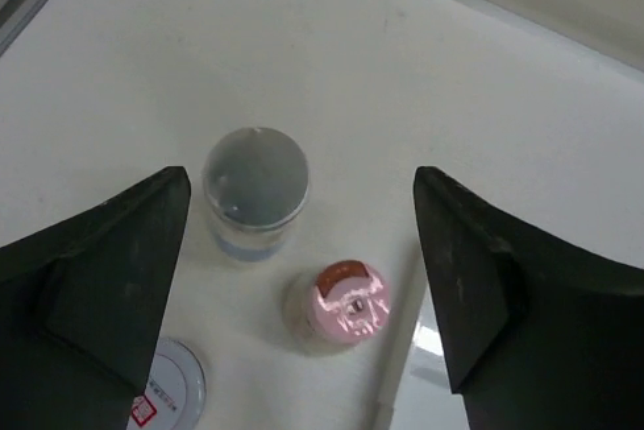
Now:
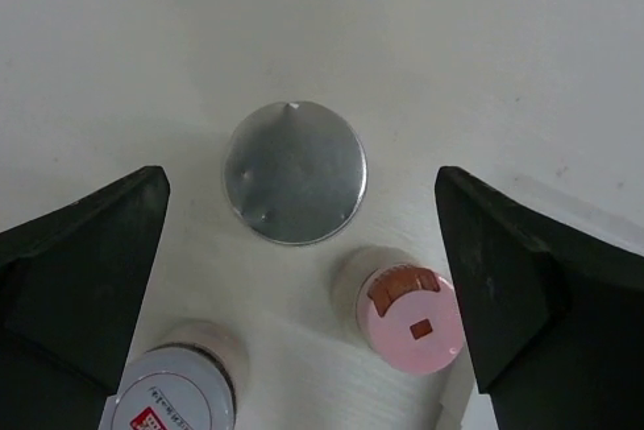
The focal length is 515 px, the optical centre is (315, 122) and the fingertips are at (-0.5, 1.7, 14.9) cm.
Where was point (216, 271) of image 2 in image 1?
[186, 294]
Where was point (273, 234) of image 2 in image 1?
[243, 219]
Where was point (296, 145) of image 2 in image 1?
[261, 156]
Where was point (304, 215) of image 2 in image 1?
[266, 208]
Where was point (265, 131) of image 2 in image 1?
[237, 145]
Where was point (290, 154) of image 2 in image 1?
[256, 162]
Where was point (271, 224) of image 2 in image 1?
[242, 213]
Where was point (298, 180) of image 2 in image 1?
[261, 181]
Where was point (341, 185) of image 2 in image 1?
[293, 186]
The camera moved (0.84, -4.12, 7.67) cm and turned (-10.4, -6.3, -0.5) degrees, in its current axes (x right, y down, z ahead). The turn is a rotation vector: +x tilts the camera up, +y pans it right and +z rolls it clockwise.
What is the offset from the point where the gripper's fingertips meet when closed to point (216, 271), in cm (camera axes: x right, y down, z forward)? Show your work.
Same point in image 1: (186, 294)
Lens distortion: small
With the camera's turn undone = (186, 294) rotated by (10.4, 6.3, 0.5) degrees = (248, 192)
Parallax in y = 192 − 271 = -79 px
Pixels from centre = 192 − 122 = 70 px
Depth = (focal length × move down − pixels from centre × move ahead) ÷ parallax = (515 × (-4.12) − 70 × 7.67) ÷ (-79) = (-2121.8 − 536.9) ÷ (-79) = -2658.7 ÷ (-79) = 33.7 cm
Right of the camera = (x − centre x) × depth ÷ focal length = (216 − 315) × 33.7 ÷ 515 = -6.5 cm
Down from the camera = (y − centre y) × depth ÷ focal length = (271 − 122) × 33.7 ÷ 515 = 9.8 cm
Offset = (right, down, depth) − fingertips = (-6.5, 9.8, 33.7) − (-0.5, 1.7, 14.9) = (-6.0, 8.1, 18.8) cm
If I closed now, would that point be between the fingertips? no
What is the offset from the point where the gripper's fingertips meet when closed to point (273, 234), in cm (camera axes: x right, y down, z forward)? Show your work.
Same point in image 1: (243, 219)
Lens distortion: small
With the camera's turn undone = (243, 219) rotated by (10.4, 6.3, 0.5) degrees = (301, 123)
Parallax in y = 123 − 234 = -111 px
Pixels from centre = 123 − 122 = 1 px
Depth = (focal length × move down − pixels from centre × move ahead) ÷ parallax = (515 × (-4.12) − 1 × 7.67) ÷ (-111) = (-2121.8 − 7.67) ÷ (-111) = -2129.47 ÷ (-111) = 19.2 cm
Right of the camera = (x − centre x) × depth ÷ focal length = (273 − 315) × 19.2 ÷ 515 = -1.6 cm
Down from the camera = (y − centre y) × depth ÷ focal length = (234 − 122) × 19.2 ÷ 515 = 4.2 cm
Offset = (right, down, depth) − fingertips = (-1.6, 4.2, 19.2) − (-0.5, 1.7, 14.9) = (-1.1, 2.5, 4.3) cm
If I closed now, would that point be between the fingertips? no
